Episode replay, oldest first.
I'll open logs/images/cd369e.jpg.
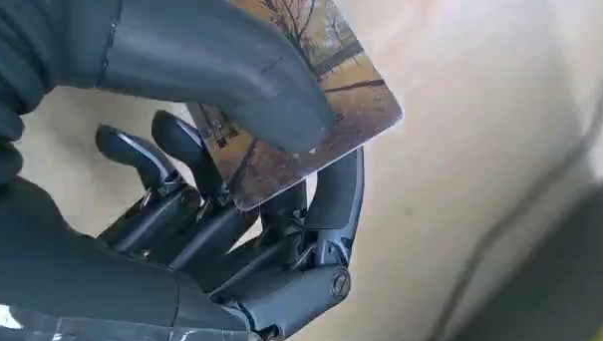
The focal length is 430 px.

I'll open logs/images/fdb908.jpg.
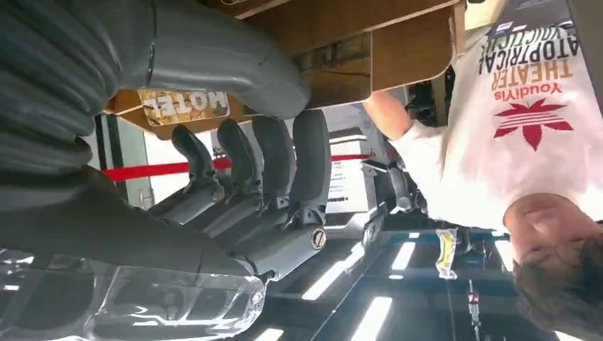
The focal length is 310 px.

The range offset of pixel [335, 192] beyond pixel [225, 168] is 8365mm.
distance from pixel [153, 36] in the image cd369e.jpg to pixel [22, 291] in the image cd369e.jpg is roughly 51mm
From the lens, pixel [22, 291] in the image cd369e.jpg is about 78mm away.
